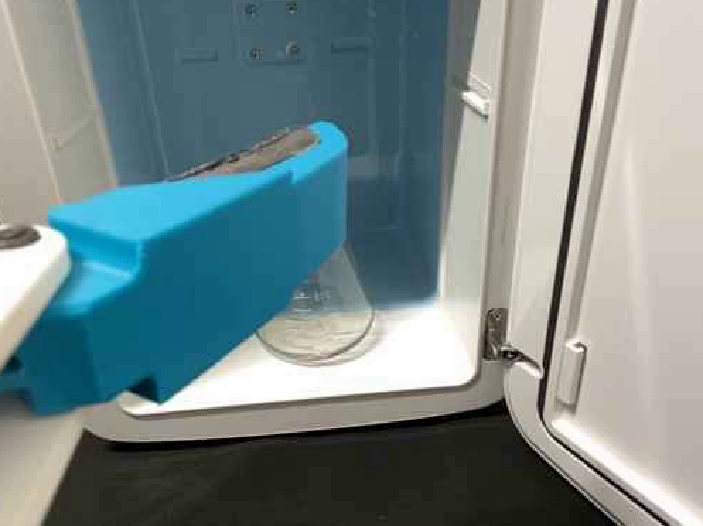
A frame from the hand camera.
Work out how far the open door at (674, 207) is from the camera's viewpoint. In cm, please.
24.6 cm
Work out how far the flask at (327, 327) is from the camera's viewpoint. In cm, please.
42.5 cm
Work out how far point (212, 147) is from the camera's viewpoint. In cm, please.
46.8 cm
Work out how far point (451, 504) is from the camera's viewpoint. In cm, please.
33.2 cm
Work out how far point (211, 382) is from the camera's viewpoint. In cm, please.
38.4 cm
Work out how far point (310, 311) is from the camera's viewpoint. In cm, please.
44.3 cm
